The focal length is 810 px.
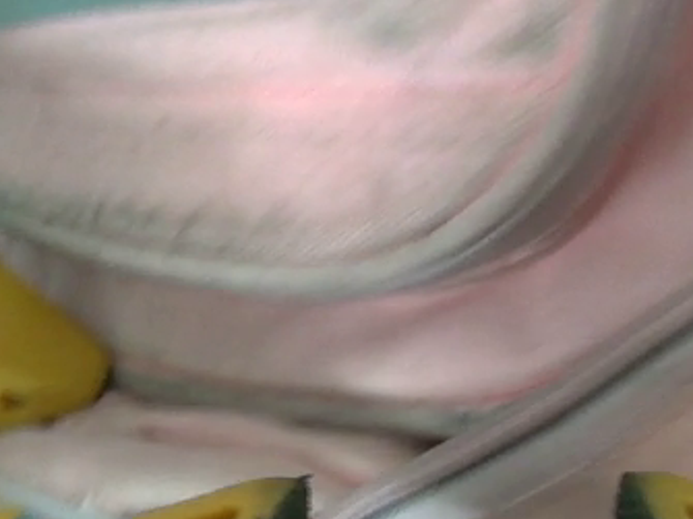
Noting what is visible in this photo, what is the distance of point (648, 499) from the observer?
82mm

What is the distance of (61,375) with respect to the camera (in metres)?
0.174

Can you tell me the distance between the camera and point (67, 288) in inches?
7.66

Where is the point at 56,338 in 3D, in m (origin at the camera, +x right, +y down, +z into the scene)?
(-0.059, 0.016, 0.179)

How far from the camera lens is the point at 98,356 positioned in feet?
0.597

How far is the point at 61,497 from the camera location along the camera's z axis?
0.157 metres

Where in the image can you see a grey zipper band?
(485, 462)

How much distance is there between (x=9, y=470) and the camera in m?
0.160

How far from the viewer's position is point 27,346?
17.5 centimetres

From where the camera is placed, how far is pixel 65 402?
0.174 m
